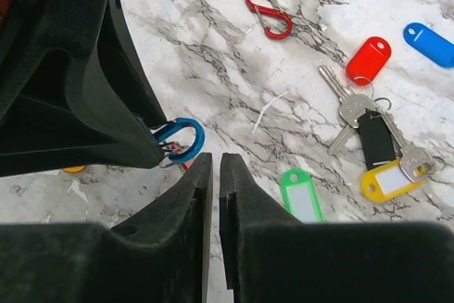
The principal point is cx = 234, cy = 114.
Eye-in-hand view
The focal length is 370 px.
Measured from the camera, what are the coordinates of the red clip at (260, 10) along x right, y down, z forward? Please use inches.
(0.8, -3.2, 11.1)
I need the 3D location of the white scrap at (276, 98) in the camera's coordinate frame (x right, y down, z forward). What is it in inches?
(1.2, -0.5, 10.5)
